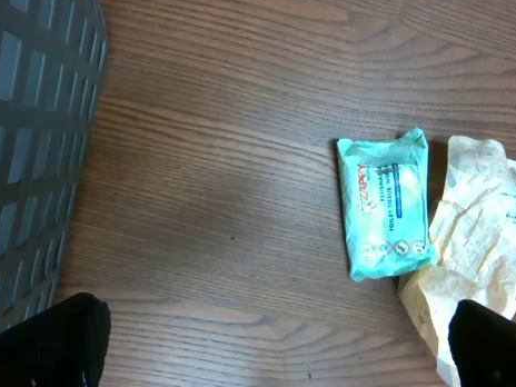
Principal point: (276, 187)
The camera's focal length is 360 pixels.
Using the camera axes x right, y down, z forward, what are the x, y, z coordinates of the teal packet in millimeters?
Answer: 91, -20, 306
